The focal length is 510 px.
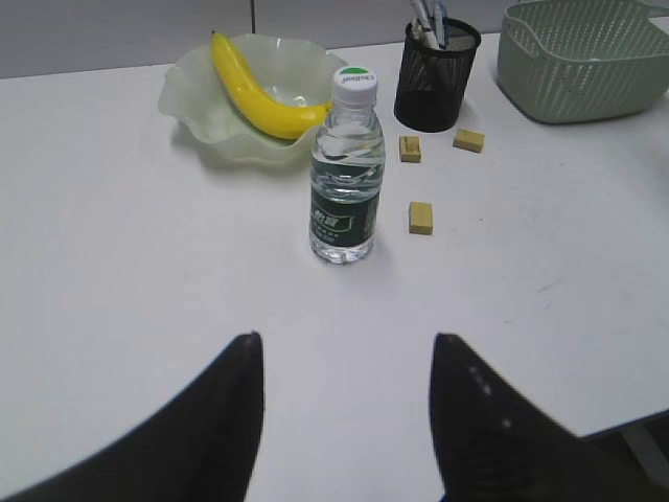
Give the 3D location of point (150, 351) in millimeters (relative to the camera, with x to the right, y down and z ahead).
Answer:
(-138, 90, 387)

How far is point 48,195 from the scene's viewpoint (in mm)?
493

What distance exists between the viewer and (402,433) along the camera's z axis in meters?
0.356

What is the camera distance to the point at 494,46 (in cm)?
75.6

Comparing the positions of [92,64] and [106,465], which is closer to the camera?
[106,465]

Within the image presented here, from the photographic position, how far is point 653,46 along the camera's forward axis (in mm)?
647

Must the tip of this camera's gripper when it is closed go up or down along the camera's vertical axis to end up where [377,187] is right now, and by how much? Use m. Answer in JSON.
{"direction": "up", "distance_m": 0.070}

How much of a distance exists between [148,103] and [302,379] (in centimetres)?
39.8

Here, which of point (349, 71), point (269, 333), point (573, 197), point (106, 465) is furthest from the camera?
point (573, 197)

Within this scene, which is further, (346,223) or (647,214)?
(647,214)

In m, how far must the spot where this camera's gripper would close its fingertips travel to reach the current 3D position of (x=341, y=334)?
0.290

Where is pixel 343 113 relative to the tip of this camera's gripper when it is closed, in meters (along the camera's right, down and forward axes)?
(0.003, -0.117, 0.236)

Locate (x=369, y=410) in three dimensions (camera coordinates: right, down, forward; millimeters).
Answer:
(24, 126, 365)

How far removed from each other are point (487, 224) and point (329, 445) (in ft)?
0.864

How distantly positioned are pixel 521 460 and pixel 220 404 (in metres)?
0.047

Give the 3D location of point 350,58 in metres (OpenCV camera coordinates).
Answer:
(0.022, -0.239, 0.710)

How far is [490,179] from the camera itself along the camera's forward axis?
1.798ft

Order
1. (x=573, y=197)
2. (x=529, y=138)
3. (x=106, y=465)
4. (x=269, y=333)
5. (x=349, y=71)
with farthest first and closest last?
1. (x=529, y=138)
2. (x=573, y=197)
3. (x=269, y=333)
4. (x=349, y=71)
5. (x=106, y=465)

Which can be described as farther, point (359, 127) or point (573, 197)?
point (573, 197)

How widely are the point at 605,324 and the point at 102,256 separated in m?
0.428

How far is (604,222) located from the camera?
1.679 ft

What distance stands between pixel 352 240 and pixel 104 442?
0.232 metres

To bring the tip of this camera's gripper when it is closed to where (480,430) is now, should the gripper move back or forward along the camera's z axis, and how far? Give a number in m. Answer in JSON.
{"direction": "back", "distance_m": 0.036}

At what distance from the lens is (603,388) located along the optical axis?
1.273 ft

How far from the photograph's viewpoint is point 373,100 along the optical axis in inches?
14.05

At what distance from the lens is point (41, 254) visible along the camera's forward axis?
444 mm

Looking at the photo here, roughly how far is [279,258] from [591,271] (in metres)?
0.280
